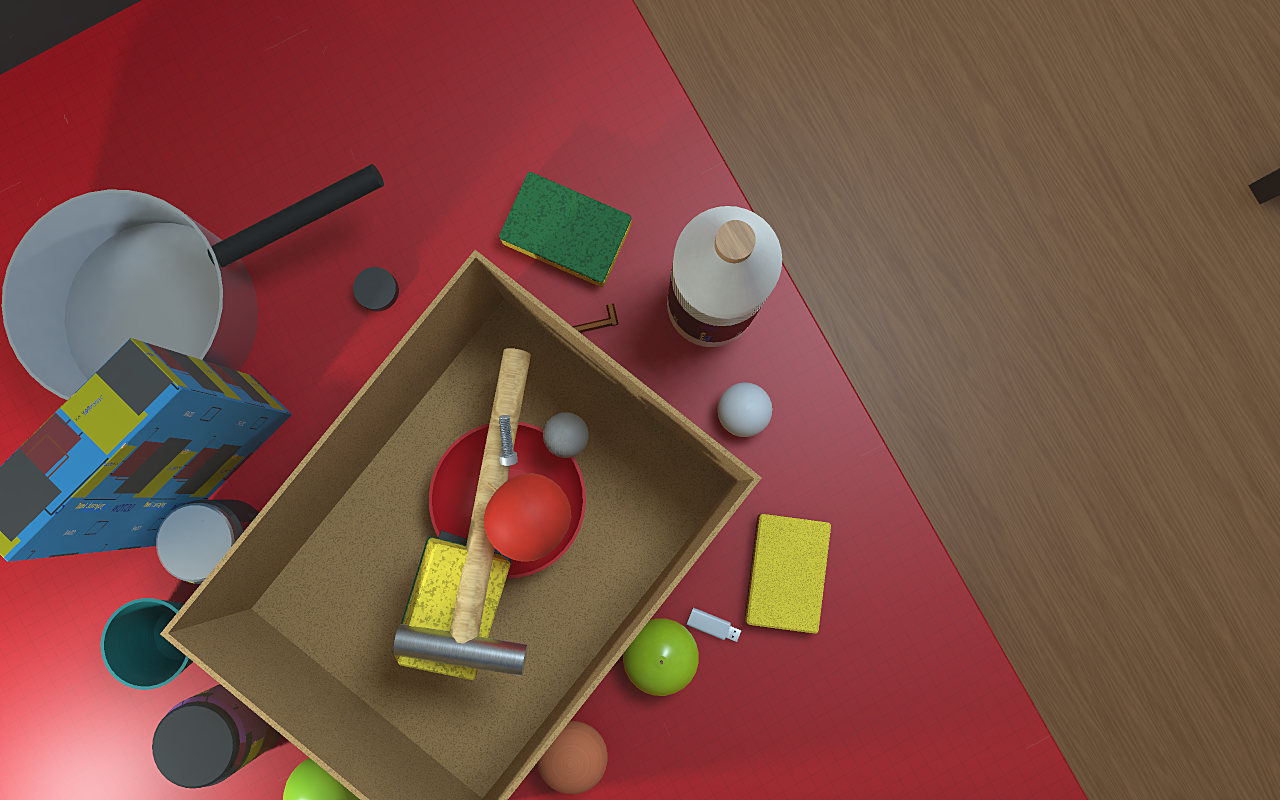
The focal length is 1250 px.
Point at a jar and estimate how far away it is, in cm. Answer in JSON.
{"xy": [201, 536], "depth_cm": 112.4}
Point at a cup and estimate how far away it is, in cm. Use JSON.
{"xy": [142, 644], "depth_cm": 119.1}
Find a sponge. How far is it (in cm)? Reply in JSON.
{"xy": [787, 573], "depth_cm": 119.8}
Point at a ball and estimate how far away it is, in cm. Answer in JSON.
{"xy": [565, 435], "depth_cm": 114.5}
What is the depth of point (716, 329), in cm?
110.9
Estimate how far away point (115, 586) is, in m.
1.22
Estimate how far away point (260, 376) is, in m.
1.24
